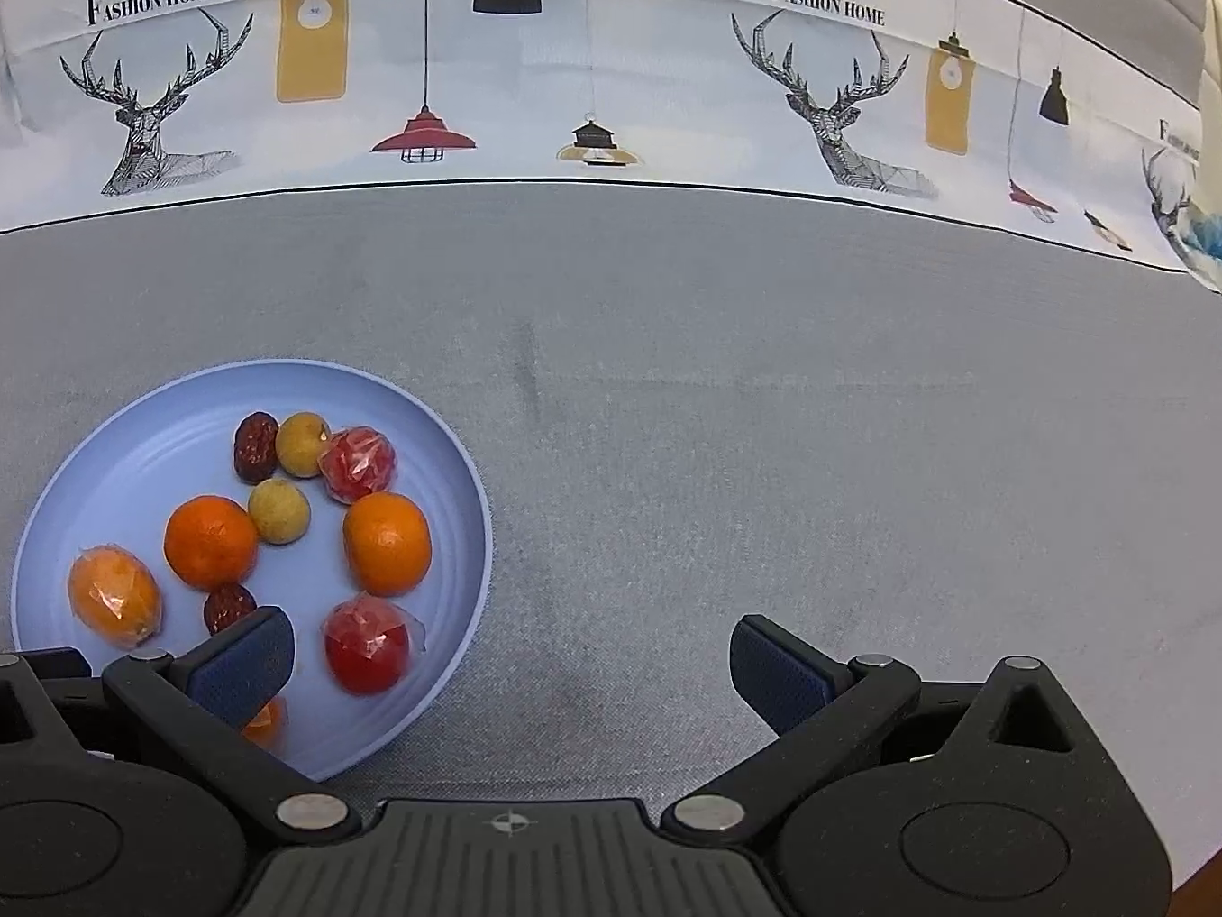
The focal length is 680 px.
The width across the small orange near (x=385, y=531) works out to 3.2 cm.
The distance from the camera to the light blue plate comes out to 28.8 cm.
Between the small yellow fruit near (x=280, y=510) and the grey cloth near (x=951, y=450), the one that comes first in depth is the small yellow fruit.
